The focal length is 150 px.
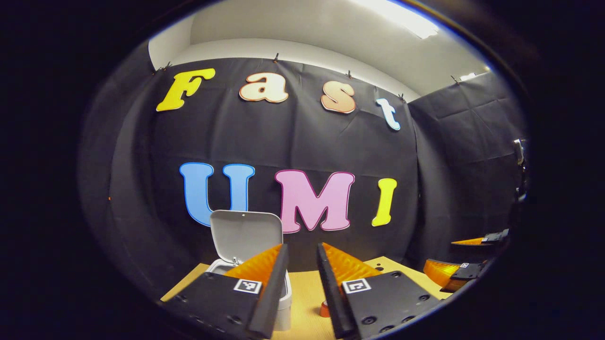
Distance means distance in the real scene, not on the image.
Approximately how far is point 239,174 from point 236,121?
0.257 metres

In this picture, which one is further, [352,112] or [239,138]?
[352,112]

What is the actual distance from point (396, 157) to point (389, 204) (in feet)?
1.055

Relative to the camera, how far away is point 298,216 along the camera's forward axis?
0.622m

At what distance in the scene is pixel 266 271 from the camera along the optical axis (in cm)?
9.7

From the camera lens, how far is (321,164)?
2.121 ft

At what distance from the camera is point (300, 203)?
0.620 meters

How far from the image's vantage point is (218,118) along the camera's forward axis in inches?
20.66

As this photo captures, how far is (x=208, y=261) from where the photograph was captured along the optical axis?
0.522 metres

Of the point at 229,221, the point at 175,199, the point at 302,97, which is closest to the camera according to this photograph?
the point at 229,221

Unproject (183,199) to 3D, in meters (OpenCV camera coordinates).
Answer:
(-0.502, 0.123, 0.484)

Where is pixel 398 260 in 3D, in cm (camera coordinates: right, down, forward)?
(73.1, 74.9, 79.1)

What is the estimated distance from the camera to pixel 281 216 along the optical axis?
1.976ft

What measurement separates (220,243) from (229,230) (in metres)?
0.063

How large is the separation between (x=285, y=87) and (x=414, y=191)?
41.52 inches

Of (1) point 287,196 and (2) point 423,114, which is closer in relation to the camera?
(1) point 287,196

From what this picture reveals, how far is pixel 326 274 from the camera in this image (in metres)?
0.082

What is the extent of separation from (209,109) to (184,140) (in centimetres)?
18.7

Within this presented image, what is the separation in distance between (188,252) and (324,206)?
741 mm

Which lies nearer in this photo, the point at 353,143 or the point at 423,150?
the point at 353,143

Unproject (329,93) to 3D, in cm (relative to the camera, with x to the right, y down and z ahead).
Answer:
(14.6, -48.7, 69.2)

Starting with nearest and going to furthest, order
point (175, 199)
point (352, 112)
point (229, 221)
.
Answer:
point (229, 221), point (175, 199), point (352, 112)

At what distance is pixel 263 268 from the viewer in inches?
3.95
